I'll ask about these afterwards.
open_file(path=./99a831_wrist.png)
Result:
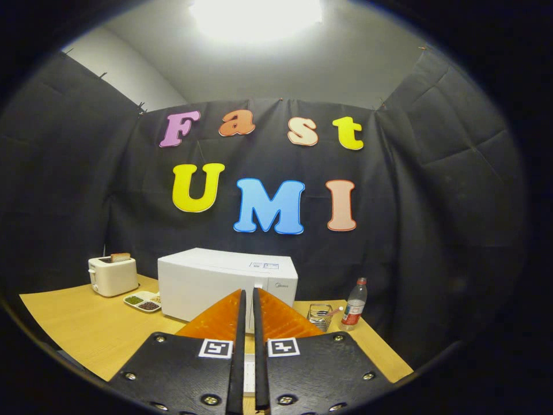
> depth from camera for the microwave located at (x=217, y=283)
Roughly 42.8 cm from the viewpoint.
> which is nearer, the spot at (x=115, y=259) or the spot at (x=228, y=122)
Going with the spot at (x=115, y=259).
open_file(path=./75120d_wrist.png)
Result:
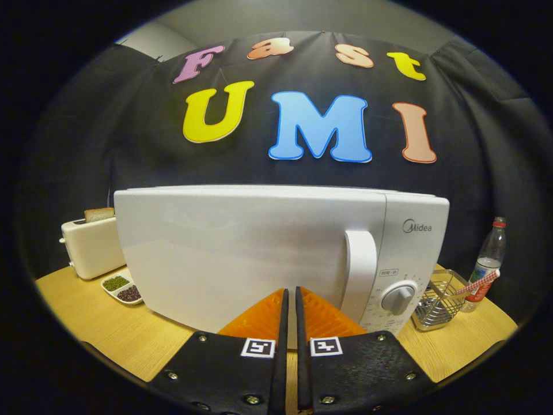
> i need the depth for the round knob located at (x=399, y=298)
Close to 12.3 cm.
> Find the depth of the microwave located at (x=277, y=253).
About 14.7 cm.
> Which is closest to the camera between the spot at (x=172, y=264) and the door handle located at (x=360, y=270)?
Looks like the door handle located at (x=360, y=270).
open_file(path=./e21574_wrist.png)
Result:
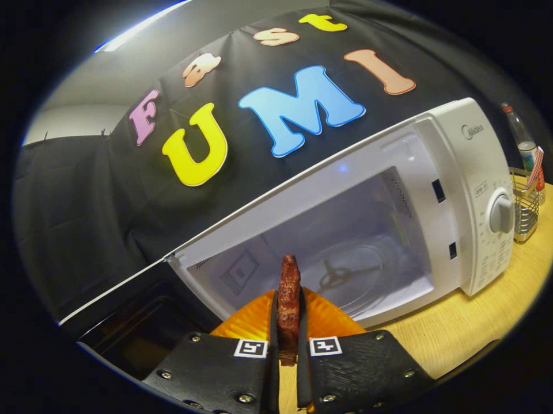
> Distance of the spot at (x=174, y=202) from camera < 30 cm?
nope
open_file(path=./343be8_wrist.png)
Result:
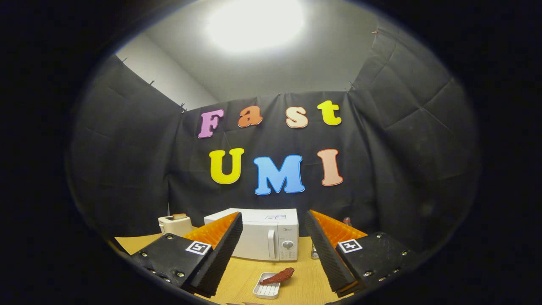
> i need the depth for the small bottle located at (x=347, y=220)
The camera is 44.3 cm from the small bottle located at (x=347, y=220).
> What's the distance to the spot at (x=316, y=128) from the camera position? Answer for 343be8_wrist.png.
It's roughly 103.3 cm from the lens.
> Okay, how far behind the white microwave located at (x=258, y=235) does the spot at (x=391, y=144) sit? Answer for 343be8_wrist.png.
It's 17.4 cm deeper.
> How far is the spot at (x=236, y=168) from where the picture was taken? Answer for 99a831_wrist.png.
Roughly 96.3 cm.
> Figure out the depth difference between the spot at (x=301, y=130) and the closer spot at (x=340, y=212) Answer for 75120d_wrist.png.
Something like 43.2 cm.
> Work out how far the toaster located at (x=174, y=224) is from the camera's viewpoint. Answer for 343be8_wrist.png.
That's 52.4 cm.
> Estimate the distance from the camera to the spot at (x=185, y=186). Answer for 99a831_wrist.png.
Around 94.1 cm.
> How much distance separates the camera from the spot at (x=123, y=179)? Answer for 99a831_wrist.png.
Depth: 90.6 cm.
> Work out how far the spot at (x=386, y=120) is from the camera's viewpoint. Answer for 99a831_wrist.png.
That's 94.4 cm.
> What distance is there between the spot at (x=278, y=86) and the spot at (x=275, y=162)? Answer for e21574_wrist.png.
Estimated: 32.1 cm.
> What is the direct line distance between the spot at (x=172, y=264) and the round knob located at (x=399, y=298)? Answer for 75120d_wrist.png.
My estimate is 23.0 cm.
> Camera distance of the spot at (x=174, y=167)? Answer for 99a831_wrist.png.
Roughly 96.8 cm.
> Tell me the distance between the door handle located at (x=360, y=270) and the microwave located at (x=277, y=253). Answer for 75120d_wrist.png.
Approximately 6.6 cm.
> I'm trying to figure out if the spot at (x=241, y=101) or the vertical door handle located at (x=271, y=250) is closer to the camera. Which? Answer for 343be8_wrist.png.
The vertical door handle located at (x=271, y=250), I think.
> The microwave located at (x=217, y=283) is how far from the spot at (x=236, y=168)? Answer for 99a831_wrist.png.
approx 70.8 cm
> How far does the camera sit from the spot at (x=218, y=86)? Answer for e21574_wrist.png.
Roughly 58.5 cm from the viewpoint.
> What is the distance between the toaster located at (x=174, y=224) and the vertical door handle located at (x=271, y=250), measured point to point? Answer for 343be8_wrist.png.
I'd say 55.4 cm.
